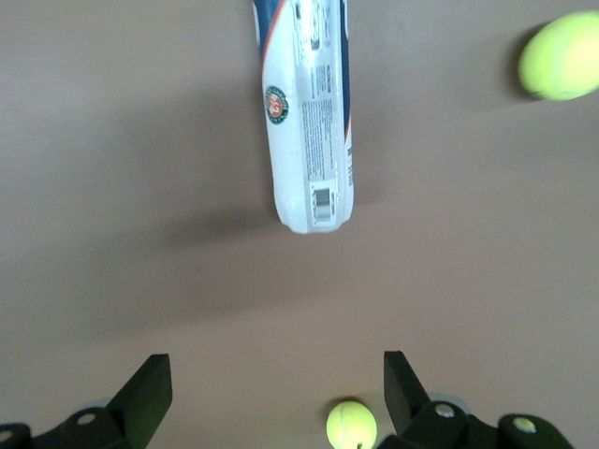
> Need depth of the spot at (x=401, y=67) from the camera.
I'd say 33.0 cm.
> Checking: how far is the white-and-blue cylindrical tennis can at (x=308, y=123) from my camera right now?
Around 29.0 cm.
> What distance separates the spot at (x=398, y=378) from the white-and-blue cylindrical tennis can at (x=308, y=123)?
It's about 21.5 cm.
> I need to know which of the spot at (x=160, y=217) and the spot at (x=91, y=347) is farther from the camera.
The spot at (x=91, y=347) is deeper.
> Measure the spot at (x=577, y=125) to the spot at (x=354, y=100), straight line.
It's about 22.2 cm.
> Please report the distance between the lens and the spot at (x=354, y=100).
That's 34.3 cm.
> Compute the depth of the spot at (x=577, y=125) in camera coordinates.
35.1 cm or so.
